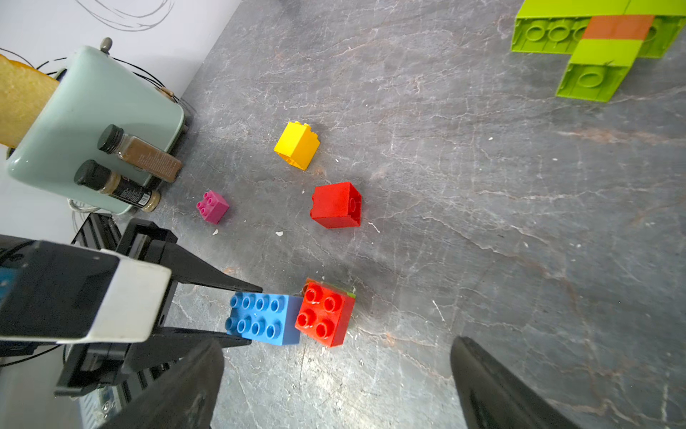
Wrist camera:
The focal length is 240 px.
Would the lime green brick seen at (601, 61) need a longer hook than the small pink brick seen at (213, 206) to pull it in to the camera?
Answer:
no
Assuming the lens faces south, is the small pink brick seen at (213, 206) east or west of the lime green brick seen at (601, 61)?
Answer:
east
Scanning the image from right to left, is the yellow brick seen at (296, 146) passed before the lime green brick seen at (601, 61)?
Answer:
no
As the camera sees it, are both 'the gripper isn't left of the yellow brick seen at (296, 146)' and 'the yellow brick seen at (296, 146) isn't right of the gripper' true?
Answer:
yes
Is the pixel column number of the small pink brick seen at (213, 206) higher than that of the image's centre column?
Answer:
no
